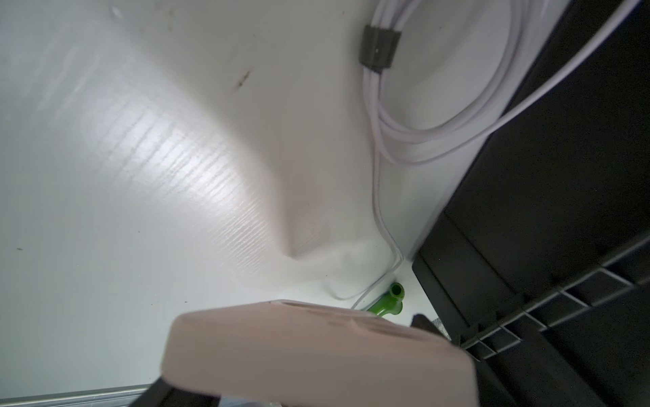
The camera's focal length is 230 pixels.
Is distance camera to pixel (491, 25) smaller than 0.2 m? yes
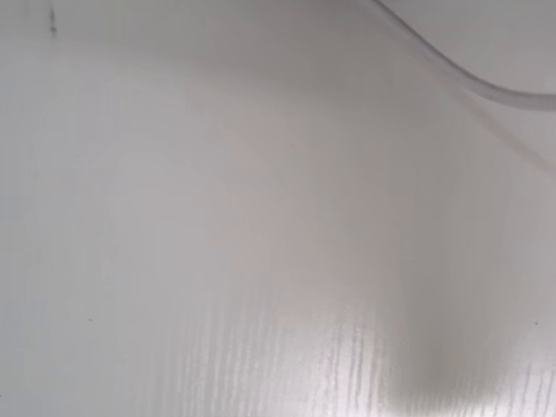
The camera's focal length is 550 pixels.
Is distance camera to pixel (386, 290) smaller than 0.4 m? yes
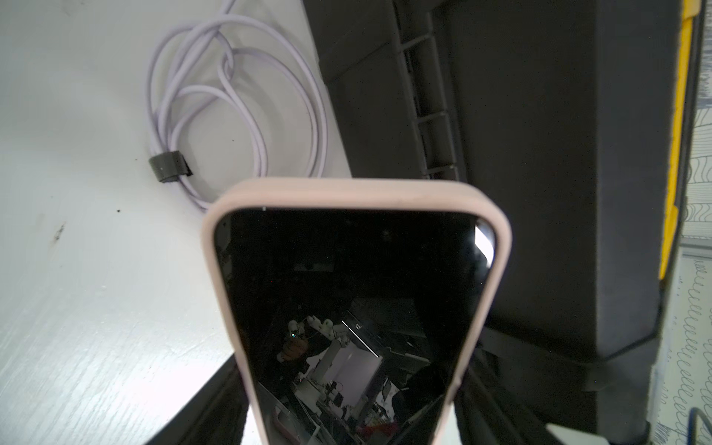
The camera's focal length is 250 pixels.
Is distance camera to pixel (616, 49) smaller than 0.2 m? yes
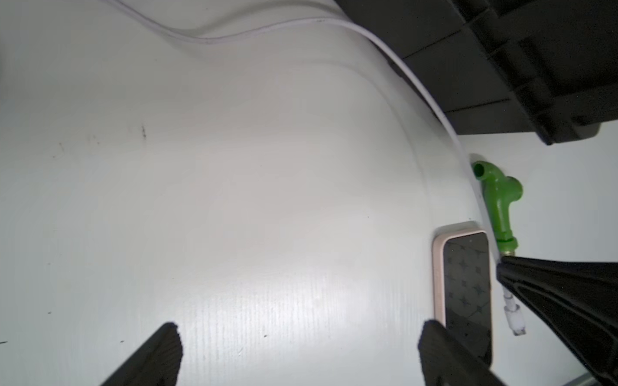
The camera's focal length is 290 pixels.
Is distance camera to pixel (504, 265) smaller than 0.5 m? yes
